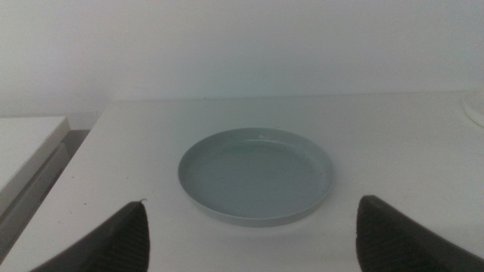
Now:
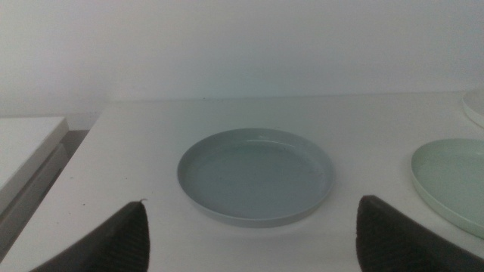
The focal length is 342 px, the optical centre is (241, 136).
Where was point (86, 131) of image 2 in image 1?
[87, 130]
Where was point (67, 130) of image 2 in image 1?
[68, 129]
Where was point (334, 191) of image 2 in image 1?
[335, 191]
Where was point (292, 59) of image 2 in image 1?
[292, 58]
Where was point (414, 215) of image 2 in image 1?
[415, 215]
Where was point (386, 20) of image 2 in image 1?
[387, 20]
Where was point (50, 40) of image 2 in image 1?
[51, 40]
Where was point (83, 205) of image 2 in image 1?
[84, 204]
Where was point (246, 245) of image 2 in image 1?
[247, 244]
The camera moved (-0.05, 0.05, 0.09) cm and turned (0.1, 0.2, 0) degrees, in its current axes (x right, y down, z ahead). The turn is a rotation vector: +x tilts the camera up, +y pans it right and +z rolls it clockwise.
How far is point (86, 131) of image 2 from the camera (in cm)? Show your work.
In image 1: (87, 130)
Lens distortion: small
Without the rotation = (87, 130) rotated by (-0.1, -0.2, 0) degrees = (86, 131)
Shift in x = 86 - 86 = 0 px, too small to triangulate
Depth ≈ 63.4 cm
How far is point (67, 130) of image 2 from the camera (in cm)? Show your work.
In image 1: (68, 129)
Lens distortion: small
Without the rotation = (68, 129) rotated by (-0.1, -0.2, 0) degrees = (67, 130)
Shift in x = 67 - 67 = 0 px, too small to triangulate
Depth ≈ 57.1 cm
